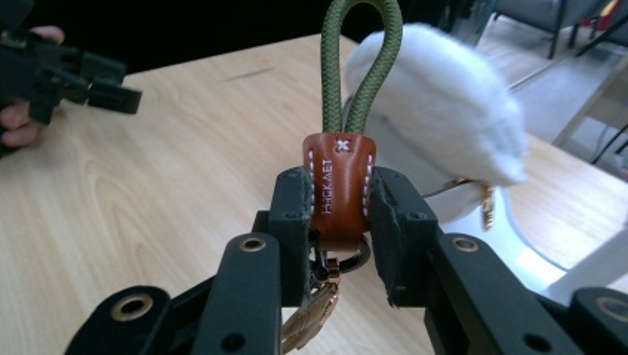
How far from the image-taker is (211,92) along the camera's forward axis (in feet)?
1.367

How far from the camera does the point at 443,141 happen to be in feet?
0.585

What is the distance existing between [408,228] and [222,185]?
252 millimetres

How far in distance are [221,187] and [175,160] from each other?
5.9cm

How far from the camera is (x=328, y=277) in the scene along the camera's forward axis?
0.096 m

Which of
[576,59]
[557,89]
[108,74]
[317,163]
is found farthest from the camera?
[576,59]

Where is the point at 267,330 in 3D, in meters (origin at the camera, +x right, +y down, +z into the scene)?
(-0.007, 0.023, 0.049)

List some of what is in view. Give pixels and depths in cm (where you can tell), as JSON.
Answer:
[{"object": "white fluffy ball", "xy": [445, 117], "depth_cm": 16.7}, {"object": "gold clasp", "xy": [308, 323]}]

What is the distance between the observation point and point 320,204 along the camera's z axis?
0.097 metres

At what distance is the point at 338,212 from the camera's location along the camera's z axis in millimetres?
96

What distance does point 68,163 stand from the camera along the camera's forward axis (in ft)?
0.978

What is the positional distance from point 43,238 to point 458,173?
0.980ft

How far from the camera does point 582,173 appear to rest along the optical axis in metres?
0.389

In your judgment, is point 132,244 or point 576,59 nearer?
point 132,244

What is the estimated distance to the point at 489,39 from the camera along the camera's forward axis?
8.906 feet

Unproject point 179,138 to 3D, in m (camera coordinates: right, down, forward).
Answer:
(-0.142, -0.042, 0.343)

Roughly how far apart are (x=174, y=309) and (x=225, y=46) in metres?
1.174

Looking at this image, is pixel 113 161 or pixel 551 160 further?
pixel 551 160
